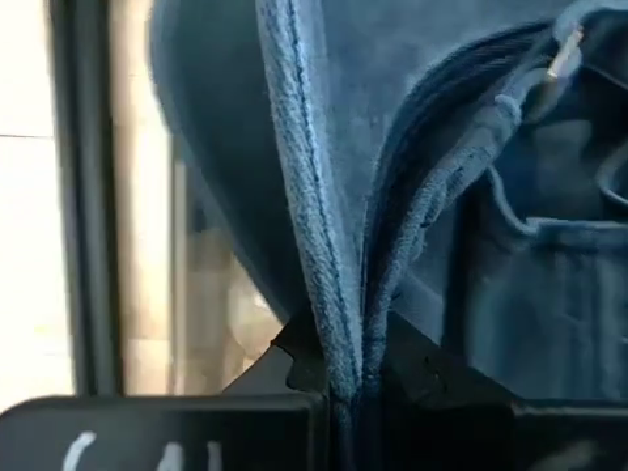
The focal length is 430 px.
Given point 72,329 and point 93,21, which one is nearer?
point 93,21

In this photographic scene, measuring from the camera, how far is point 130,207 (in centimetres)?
22.1

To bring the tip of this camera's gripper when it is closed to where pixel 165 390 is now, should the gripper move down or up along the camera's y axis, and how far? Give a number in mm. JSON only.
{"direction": "down", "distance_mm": 68}

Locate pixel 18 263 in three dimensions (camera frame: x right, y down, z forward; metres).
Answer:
(-0.156, 0.015, 0.220)

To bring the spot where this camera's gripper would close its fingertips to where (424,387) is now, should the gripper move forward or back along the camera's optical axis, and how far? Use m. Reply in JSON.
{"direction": "back", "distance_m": 0.050}

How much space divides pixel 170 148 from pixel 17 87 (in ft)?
0.252

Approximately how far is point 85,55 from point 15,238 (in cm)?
10.1

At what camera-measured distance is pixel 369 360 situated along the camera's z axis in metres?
0.074

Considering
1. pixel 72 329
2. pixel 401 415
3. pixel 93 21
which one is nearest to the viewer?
pixel 401 415

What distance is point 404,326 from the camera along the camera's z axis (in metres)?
0.081

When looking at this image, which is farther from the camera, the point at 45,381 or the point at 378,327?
the point at 45,381

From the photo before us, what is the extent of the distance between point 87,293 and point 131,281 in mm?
23

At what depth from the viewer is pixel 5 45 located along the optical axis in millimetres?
197

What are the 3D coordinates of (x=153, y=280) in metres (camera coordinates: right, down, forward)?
(-0.087, 0.025, 0.229)

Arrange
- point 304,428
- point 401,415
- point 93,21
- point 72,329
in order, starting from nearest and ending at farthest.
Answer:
1. point 304,428
2. point 401,415
3. point 93,21
4. point 72,329

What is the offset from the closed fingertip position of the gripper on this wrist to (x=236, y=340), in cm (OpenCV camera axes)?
(-5.3, 3.9, 12.8)

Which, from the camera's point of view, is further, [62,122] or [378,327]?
[62,122]

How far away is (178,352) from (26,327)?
3.24 inches

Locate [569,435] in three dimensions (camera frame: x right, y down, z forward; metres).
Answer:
(0.021, 0.016, 0.035)

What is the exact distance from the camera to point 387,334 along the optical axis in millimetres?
78

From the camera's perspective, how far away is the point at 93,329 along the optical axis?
0.741ft

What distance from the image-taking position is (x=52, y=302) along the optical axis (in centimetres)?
22.4

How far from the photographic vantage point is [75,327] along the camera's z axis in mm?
223

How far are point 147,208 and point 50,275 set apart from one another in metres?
0.063

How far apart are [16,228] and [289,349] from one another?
21.0 centimetres

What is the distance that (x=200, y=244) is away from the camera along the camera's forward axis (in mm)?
225

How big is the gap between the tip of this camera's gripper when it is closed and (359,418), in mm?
39
